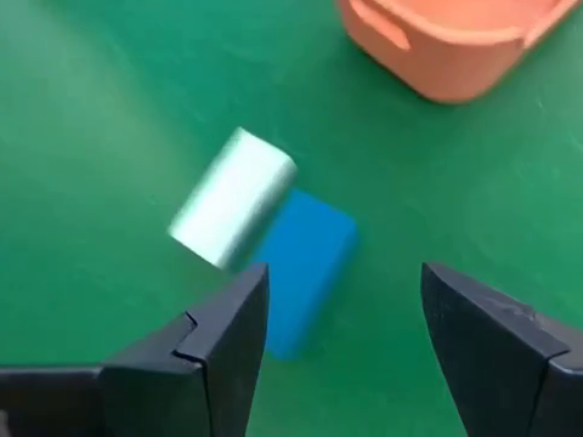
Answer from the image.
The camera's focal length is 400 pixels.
the pale mint block at pixel (232, 198) lateral side vs the fingertips:
left
forward distance from the jaw tips along the approach axis to the pale mint block at pixel (232, 198) (centimeters):
7.6
depth to the dark blue block at pixel (300, 270) (centimeters):
15.4
